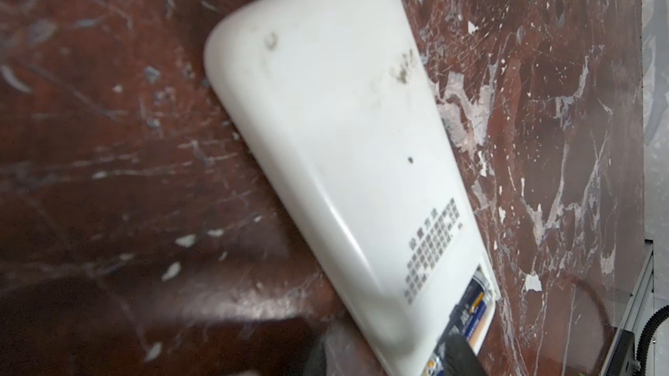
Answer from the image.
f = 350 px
> Suppose the planner mirrors the frame horizontally. Which side, right or left, holds the batteries seen at <473, 308>?
Left.
> Seen from the camera, in which direction would pushing the batteries seen at <473, 308> sideways first bring it nearer to the remote control seen at <335, 145>: left or right?
Left.
> Of the statements the batteries seen at <473, 308> is nearer or the remote control seen at <335, 145> is nearer, regarding closeness to the lens, which one is an error?
The batteries is nearer.
